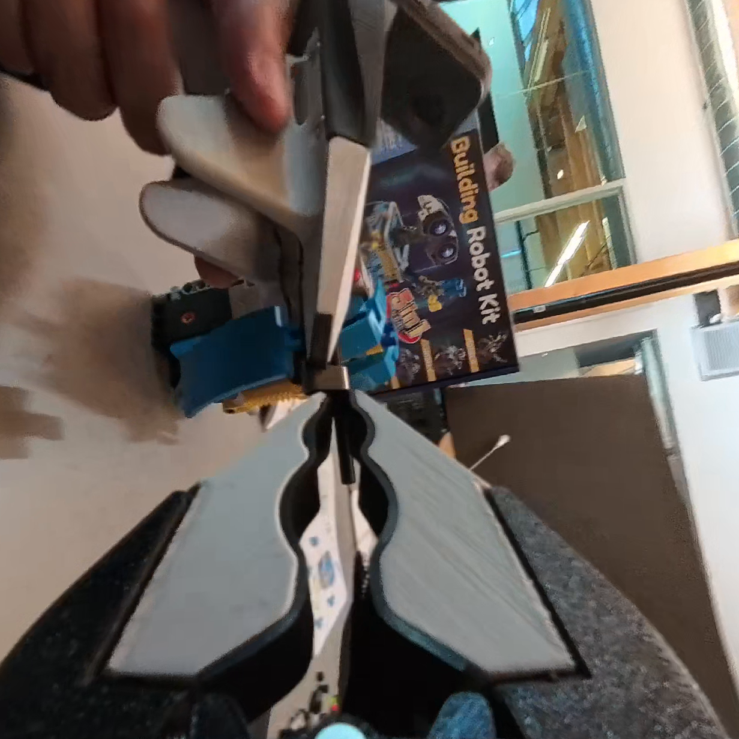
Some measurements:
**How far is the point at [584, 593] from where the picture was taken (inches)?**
2.8

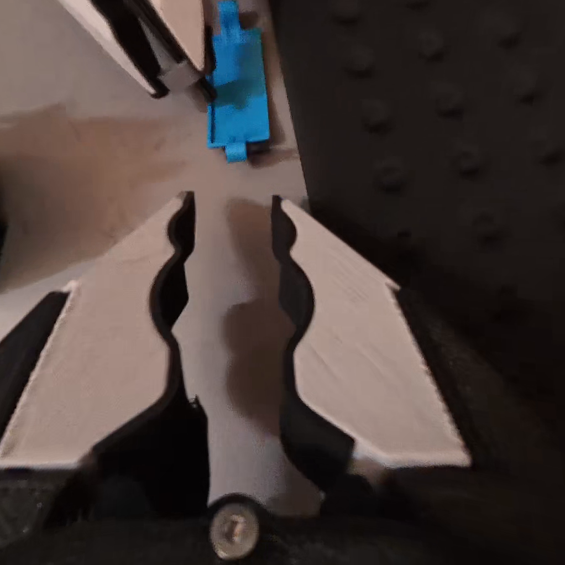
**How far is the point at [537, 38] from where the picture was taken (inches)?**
5.8

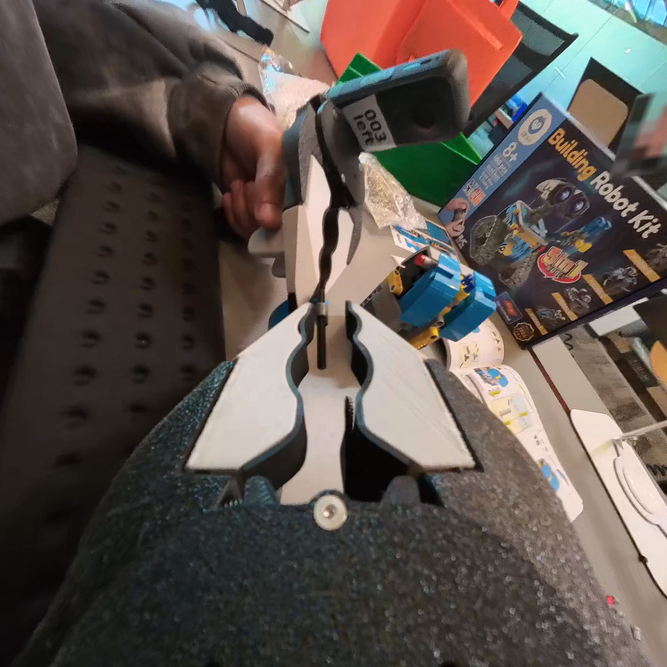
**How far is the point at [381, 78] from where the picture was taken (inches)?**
7.1

